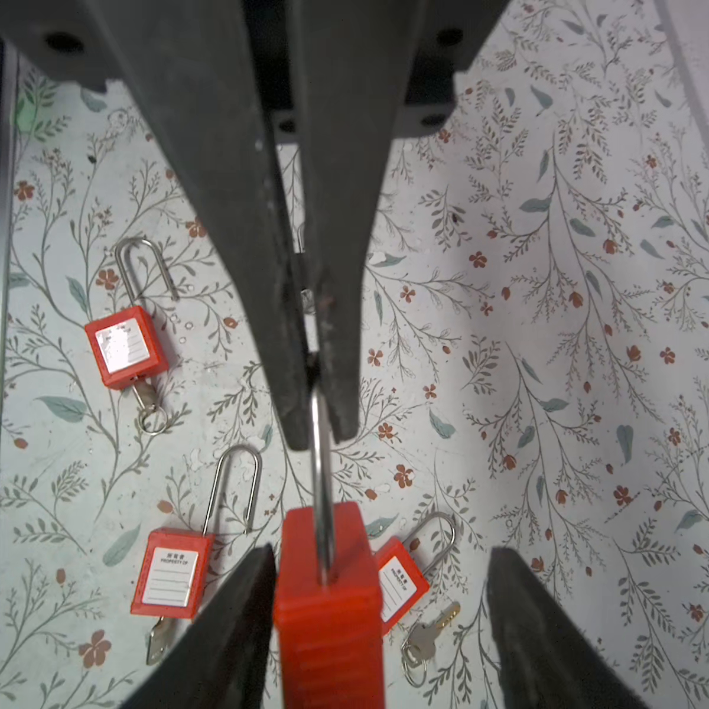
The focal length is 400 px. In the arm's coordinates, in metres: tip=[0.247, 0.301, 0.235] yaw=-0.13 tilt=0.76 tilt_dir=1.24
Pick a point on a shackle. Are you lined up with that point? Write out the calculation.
Shackle: pixel (322, 479)
Spot straight below the gripper: (379, 569)
Gap right in the image ≈ -0.015 m
Gap up in the image ≈ 0.019 m
Image right, in the arm's axes = (cos(yaw), sin(yaw)) = (cos(-0.13), sin(-0.13)) = (0.992, -0.130)
Image up, in the arm's axes = (-sin(yaw), cos(yaw)) = (0.130, 0.992)
Move = gap right × image right + gap up × image up = -0.015 × (0.992, -0.130) + 0.019 × (0.130, 0.992) = (-0.012, 0.021) m
New position = tip + move = (0.247, 0.301) + (-0.012, 0.021) = (0.235, 0.322) m
Length of the move = √((-0.012)² + 0.021²) = 0.024 m
Lined up (within 0.02 m)? 0.024 ≥ 0.02, so no
